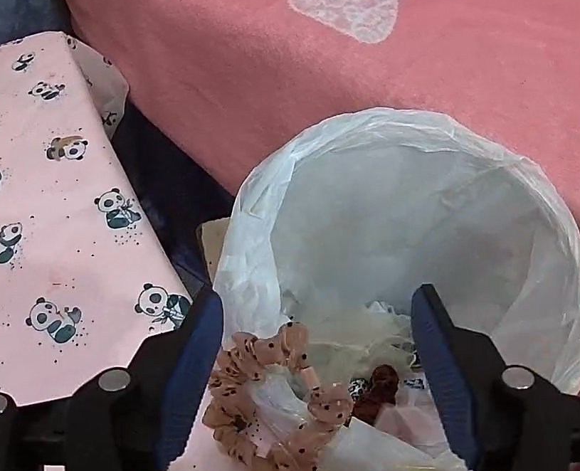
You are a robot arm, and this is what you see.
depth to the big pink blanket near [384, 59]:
34.5 centimeters.
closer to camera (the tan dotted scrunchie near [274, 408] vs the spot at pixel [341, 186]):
The tan dotted scrunchie near [274, 408].
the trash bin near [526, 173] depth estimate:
29.8 centimeters.
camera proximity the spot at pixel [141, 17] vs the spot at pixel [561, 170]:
The spot at pixel [561, 170].
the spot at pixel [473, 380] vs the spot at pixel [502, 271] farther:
The spot at pixel [502, 271].
